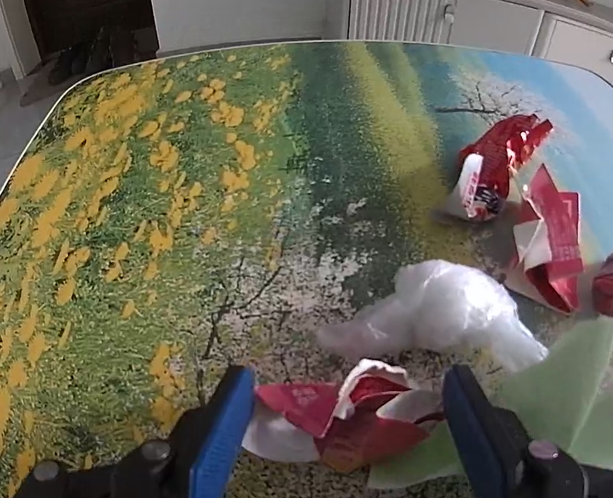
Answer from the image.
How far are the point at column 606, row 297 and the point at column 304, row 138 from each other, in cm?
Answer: Around 19.2 centimetres.
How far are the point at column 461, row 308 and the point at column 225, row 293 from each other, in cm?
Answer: Around 9.9 centimetres.
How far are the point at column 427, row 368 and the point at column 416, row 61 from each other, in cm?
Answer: Around 27.2 centimetres.
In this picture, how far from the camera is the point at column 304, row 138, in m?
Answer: Around 0.238 metres.
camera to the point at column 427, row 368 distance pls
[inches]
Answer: Around 5.7 inches.
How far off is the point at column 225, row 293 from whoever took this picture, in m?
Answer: Around 0.171 metres.
